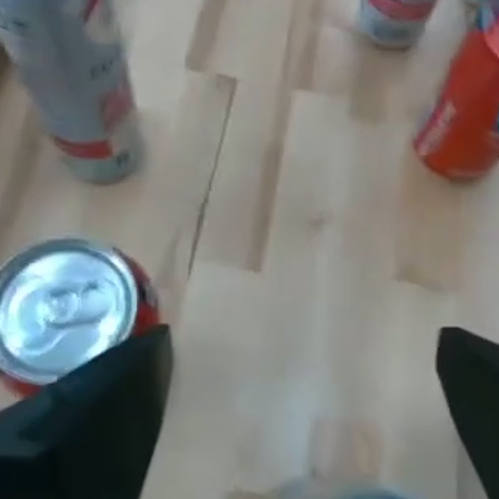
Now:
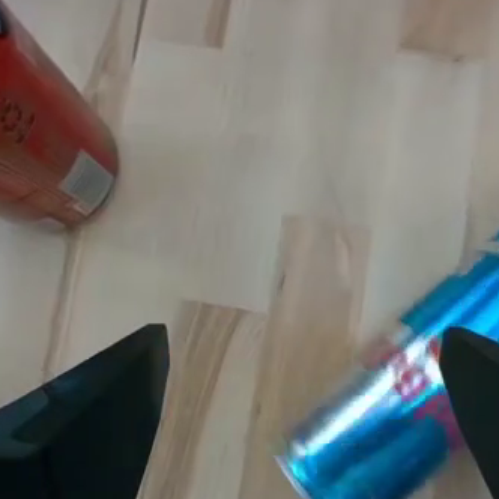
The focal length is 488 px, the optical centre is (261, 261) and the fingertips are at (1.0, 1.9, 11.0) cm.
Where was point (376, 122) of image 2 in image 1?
[381, 338]
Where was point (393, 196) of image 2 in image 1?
[398, 401]
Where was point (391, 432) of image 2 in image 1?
out of view
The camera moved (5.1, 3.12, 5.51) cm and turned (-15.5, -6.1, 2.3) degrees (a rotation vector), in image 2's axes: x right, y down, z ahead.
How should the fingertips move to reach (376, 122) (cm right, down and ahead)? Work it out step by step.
In image 1: (381, 338)
Lens distortion: small
With the camera's turn undone = (381, 338) rotated by (15.5, 6.1, -2.3) degrees = (438, 199)
Shift in y = 199 - 122 = 77 px
Pixels from centre = 199 - 261 = -62 px
Depth = (focal length × move down - pixels from centre × move ahead) / shift = (488 × 3.12 - (-62) × 5.51) / 77 = (1522.56 - (-341.62)) / 77 = 1864.18 / 77 = 24.2 cm
Right of the camera = (x - centre x) × depth / focal length = (376 - 261) × 24.2 / 488 = 5.7 cm
Down from the camera = (y - centre y) × depth / focal length = (122 - 261) × 24.2 / 488 = -6.9 cm
Offset = (right, down, depth) - fingertips = (5.7, -6.9, 24.2) - (1.0, 1.9, 11.0) = (4.7, -8.8, 13.2) cm
Between the fingers? no
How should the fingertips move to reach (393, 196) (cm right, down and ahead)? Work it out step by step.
In image 1: (398, 401)
Lens distortion: small
With the camera's turn undone = (398, 401) rotated by (15.5, 6.1, -2.3) degrees = (453, 261)
Shift in y = 261 - 196 = 65 px
Pixels from centre = 261 - 261 = 0 px
Depth = (focal length × move down - pixels from centre × move ahead) / shift = (488 × 3.12 - 0 × 5.51) / 65 = (1522.56 - 0) / 65 = 1522.56 / 65 = 23.4 cm
Right of the camera = (x - centre x) × depth / focal length = (393 - 261) × 23.4 / 488 = 6.3 cm
Down from the camera = (y - centre y) × depth / focal length = (196 - 261) × 23.4 / 488 = -3.1 cm
Offset = (right, down, depth) - fingertips = (6.3, -3.1, 23.4) - (1.0, 1.9, 11.0) = (5.3, -5.0, 12.4) cm
Between the fingers? no
